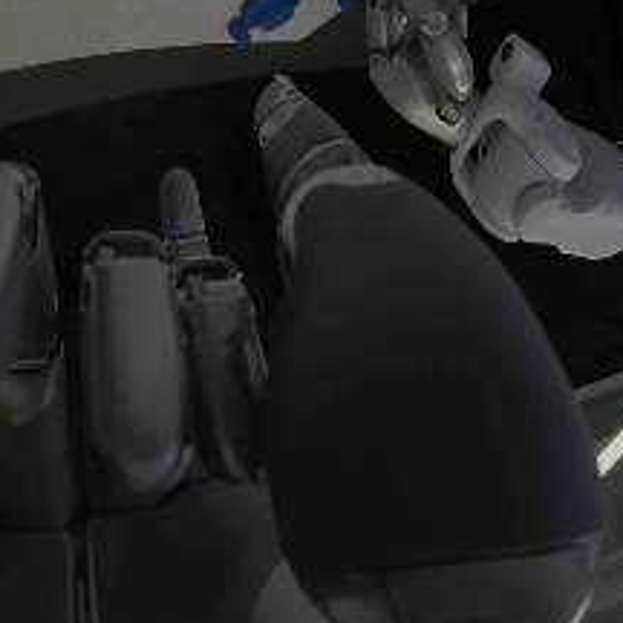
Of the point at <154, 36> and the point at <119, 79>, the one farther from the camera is the point at <119, 79>.
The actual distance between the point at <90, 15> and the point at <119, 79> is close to 13 cm.
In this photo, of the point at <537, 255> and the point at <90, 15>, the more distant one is the point at <537, 255>.
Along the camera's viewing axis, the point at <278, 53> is 48 cm out.
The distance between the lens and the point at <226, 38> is 36 cm.
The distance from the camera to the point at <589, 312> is 113 cm.
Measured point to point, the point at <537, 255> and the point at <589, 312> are 31 cm apart.
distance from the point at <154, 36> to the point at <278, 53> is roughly 24 cm
